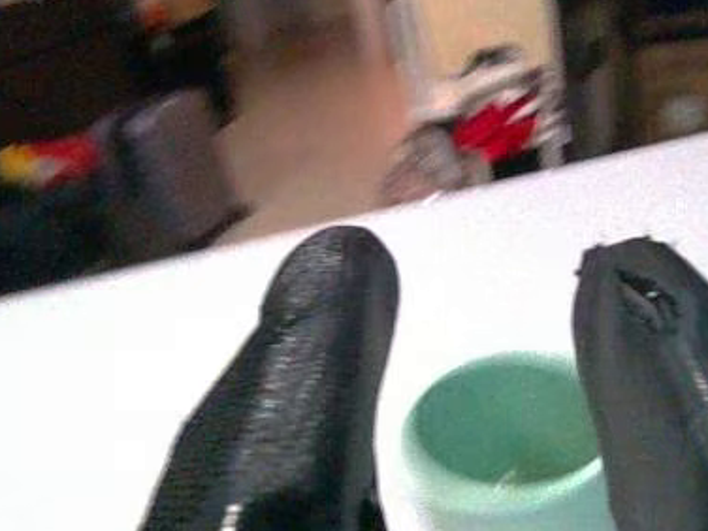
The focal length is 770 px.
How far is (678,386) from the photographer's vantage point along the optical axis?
0.065 metres

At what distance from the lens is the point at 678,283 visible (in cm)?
7.5

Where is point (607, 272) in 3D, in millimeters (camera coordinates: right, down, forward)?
(28, 1, 84)

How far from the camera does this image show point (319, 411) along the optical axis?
0.065 m

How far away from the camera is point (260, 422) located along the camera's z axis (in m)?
0.064

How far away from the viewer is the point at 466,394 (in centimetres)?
30.8

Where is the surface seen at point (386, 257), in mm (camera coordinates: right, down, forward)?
(4, -1, 99)

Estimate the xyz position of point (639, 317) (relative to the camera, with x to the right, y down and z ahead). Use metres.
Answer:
(0.028, 0.005, 0.075)

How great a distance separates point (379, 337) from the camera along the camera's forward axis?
8.2 centimetres

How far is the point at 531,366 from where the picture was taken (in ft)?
1.001

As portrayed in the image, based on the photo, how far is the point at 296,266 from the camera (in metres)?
0.089

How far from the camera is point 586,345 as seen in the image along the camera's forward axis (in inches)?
3.65
